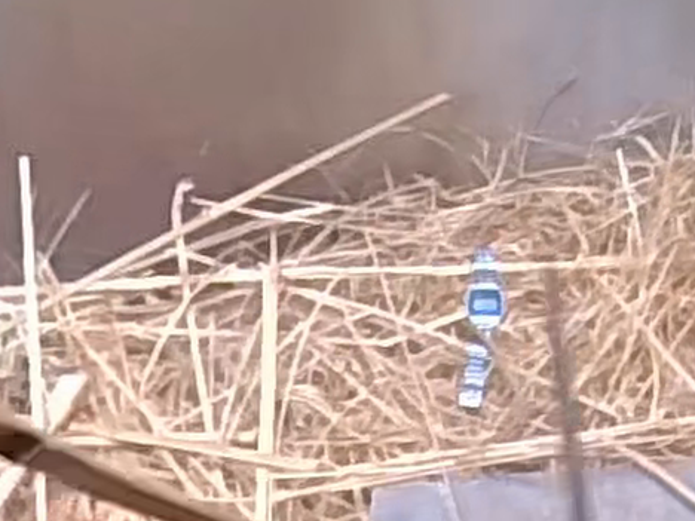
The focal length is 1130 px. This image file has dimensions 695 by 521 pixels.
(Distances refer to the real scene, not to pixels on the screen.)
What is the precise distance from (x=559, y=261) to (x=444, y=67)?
0.20m

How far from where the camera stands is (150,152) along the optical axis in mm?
1037

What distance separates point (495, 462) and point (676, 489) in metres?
0.15

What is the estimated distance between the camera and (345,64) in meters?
1.00

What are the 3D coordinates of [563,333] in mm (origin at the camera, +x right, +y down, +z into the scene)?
(171, 57, 877)

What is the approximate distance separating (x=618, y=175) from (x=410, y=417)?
0.29 m

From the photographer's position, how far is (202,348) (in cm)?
95.8

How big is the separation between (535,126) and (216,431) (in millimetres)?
383

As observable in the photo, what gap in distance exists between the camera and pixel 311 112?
1.02 m

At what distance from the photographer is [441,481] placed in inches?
30.91

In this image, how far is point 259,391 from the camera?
2.967 feet

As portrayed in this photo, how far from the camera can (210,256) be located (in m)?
1.01

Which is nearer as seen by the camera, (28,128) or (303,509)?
(303,509)

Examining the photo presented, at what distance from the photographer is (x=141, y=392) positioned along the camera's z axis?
37.46 inches

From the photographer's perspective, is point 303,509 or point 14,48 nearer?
point 303,509

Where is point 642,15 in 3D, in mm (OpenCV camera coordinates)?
(250, -207, 944)

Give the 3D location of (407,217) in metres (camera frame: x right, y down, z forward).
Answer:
(0.055, -0.038, 1.013)

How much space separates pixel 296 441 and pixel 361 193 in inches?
10.52

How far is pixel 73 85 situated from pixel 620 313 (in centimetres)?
50.0

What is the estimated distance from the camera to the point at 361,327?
0.92 metres
